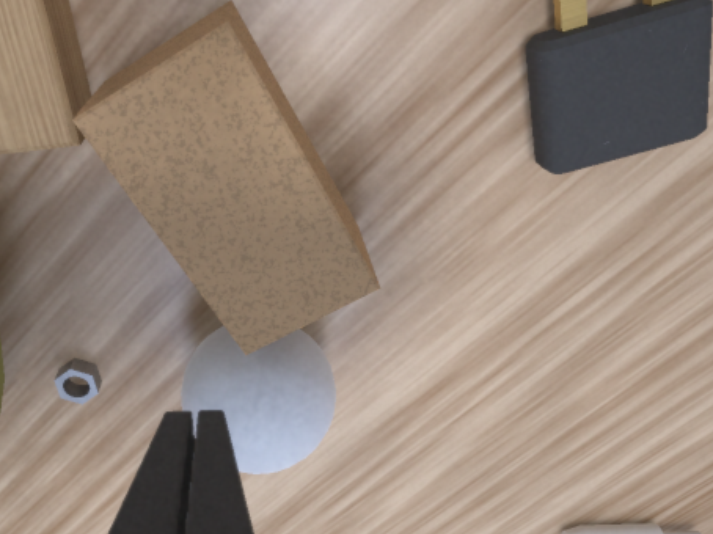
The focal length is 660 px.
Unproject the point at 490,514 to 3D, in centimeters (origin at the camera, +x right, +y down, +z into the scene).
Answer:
(5.3, 10.0, 27.1)

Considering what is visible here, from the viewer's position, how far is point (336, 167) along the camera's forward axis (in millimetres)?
193

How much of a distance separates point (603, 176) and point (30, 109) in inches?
6.30

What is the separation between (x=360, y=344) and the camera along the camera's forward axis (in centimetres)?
22.4

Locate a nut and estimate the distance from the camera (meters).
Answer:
(73, 388), 0.212 meters

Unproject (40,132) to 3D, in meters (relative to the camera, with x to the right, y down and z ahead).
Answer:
(-0.076, -0.032, 0.152)

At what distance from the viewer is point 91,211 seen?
188 millimetres

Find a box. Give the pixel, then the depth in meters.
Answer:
(230, 181), 0.149 meters

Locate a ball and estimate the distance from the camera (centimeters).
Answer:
(264, 396), 17.5 centimeters

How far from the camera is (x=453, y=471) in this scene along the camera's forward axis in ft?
0.844

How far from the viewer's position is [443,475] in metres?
0.257

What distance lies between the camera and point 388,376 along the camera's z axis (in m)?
0.231

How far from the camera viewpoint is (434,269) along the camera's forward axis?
0.214 metres

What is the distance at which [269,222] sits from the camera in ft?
0.509

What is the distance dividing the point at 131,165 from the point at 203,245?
0.082ft
